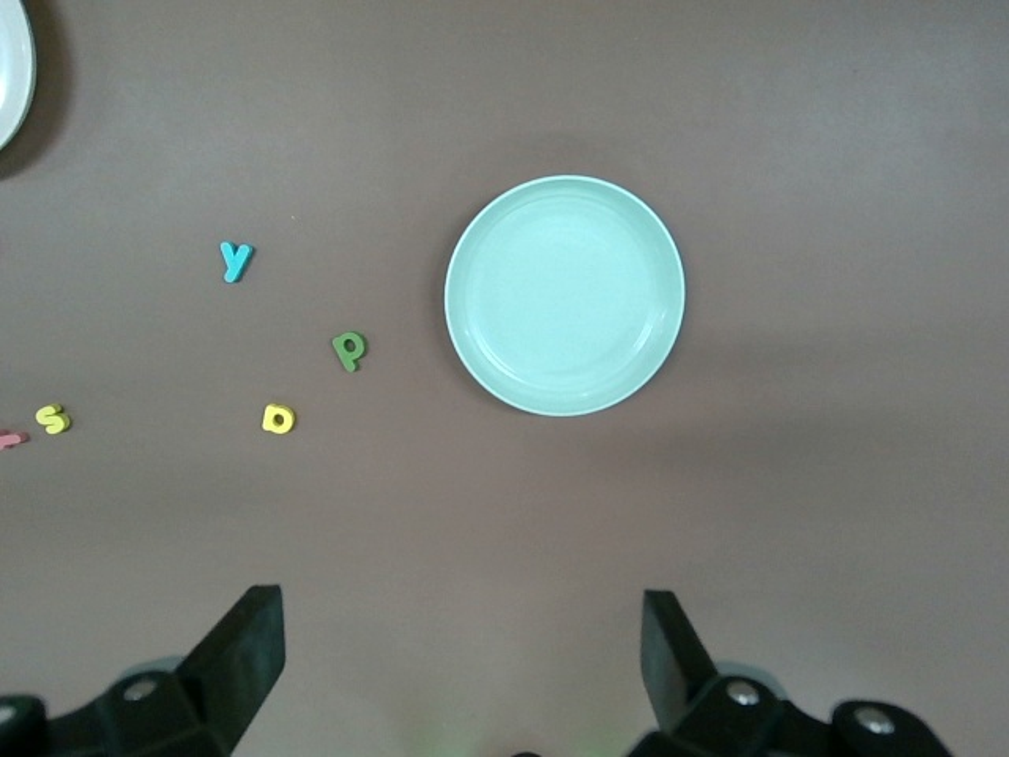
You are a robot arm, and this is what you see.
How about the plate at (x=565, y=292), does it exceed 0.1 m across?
yep

